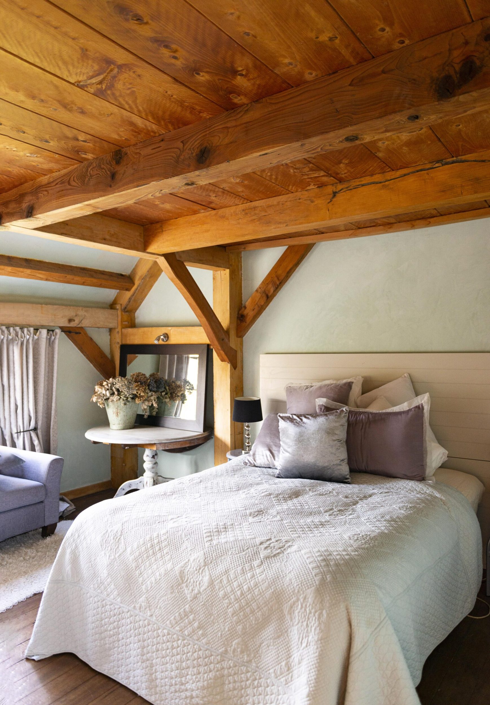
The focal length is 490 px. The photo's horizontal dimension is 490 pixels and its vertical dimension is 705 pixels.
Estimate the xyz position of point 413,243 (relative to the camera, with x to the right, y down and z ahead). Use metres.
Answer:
(1.16, -0.74, 3.37)

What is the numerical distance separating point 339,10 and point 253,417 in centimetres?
279

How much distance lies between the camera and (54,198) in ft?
7.80

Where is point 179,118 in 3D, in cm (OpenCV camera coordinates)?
(-24, -87, 182)

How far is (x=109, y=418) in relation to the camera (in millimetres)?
4426

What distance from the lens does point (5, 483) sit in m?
3.45

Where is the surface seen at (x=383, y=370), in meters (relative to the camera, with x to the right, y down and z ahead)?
(0.97, 0.12, 3.45)

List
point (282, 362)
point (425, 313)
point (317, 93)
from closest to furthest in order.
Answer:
point (317, 93)
point (425, 313)
point (282, 362)

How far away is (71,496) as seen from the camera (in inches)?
183

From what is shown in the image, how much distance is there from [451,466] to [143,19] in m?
2.94

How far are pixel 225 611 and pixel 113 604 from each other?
1.98ft

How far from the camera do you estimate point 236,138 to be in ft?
5.65

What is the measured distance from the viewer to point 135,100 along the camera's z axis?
168 centimetres

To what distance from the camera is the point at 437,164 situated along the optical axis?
2.34 m

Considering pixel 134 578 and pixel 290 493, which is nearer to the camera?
pixel 134 578

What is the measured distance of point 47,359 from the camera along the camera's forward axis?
14.6ft

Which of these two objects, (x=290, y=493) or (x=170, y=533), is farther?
(x=290, y=493)

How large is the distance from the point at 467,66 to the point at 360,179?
1.31m

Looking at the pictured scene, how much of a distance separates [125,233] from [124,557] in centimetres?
208

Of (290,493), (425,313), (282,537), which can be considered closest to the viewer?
(282,537)

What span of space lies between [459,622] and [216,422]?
232 centimetres

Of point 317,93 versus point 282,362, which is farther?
point 282,362

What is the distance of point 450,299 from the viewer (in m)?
3.23
